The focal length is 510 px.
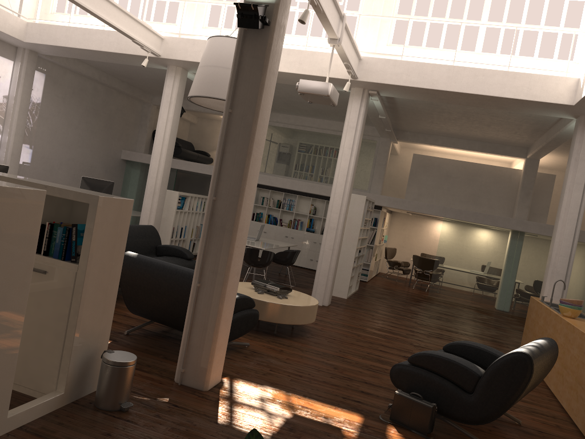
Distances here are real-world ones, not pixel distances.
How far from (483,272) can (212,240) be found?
12.9 meters

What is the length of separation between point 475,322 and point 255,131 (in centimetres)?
1011

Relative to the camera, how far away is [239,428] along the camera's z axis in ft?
15.5

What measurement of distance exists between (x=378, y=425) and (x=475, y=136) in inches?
497

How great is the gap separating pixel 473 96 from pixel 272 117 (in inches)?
376

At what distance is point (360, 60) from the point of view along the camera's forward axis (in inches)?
422

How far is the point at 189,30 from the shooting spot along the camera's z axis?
13.0m

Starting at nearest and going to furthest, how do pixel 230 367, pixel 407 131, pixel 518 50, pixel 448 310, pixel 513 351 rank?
pixel 513 351
pixel 230 367
pixel 518 50
pixel 448 310
pixel 407 131

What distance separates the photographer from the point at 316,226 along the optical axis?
59.2 feet

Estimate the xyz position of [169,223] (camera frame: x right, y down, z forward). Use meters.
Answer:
(-3.29, 0.12, 13.61)

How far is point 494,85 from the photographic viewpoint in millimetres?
9993

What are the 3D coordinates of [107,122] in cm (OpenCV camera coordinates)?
(-667, -351, 1827)

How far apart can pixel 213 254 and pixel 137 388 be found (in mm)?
1576

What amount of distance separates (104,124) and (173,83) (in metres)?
6.58

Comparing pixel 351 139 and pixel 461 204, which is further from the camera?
pixel 461 204

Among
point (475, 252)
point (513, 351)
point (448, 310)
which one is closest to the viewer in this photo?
point (513, 351)

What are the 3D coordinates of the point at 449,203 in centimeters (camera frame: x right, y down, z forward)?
(542, -54, 1750)

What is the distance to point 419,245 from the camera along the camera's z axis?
69.0 ft

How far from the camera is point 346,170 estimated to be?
37.5 ft

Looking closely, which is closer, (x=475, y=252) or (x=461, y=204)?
(x=475, y=252)

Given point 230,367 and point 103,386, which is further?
point 230,367

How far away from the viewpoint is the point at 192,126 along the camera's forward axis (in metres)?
24.0

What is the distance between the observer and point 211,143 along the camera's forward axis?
2368cm
